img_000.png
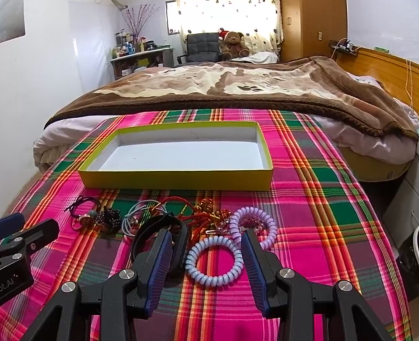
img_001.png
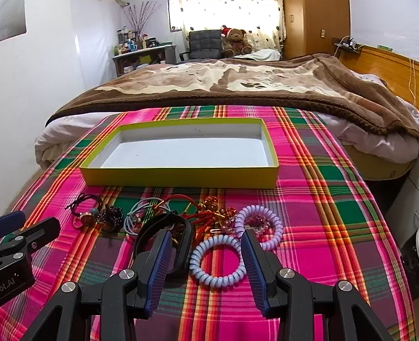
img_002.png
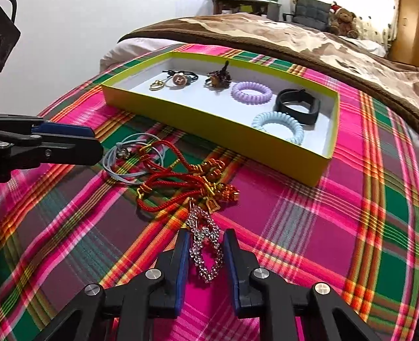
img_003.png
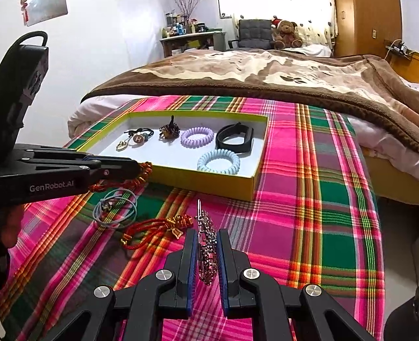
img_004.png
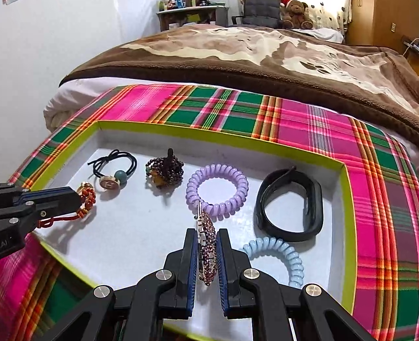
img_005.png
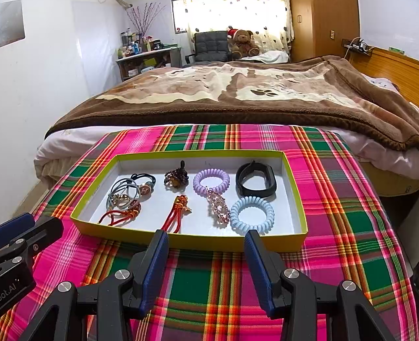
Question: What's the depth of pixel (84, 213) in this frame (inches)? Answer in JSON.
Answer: {"answer_in": 9.3}

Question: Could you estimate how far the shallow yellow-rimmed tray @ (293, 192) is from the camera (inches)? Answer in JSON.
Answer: {"answer_in": 9.0}

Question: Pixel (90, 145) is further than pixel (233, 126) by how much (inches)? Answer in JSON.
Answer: {"answer_in": 6.0}

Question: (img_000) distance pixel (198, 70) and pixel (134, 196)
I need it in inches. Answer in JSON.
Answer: {"answer_in": 55.9}

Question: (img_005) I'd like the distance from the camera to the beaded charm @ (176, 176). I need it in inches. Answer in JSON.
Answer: {"answer_in": 11.0}

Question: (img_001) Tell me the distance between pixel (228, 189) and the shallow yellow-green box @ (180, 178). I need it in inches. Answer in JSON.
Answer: {"answer_in": 2.4}

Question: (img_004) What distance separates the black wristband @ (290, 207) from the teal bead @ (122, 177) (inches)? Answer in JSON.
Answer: {"answer_in": 6.0}

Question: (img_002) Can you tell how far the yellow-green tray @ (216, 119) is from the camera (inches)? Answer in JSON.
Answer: {"answer_in": 6.3}

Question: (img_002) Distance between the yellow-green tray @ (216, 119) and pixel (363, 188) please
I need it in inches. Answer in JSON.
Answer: {"answer_in": 5.9}

